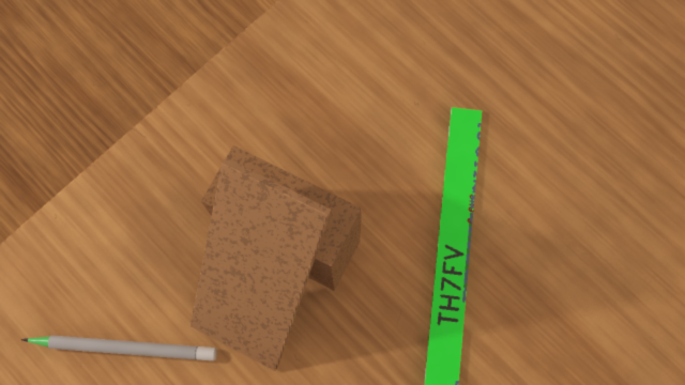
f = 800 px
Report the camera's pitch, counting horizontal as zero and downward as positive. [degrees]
74

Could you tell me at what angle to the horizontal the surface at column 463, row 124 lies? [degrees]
0

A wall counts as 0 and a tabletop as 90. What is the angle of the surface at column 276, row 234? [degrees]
34

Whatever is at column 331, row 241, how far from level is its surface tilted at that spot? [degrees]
0

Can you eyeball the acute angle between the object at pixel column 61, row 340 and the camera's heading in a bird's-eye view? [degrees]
84

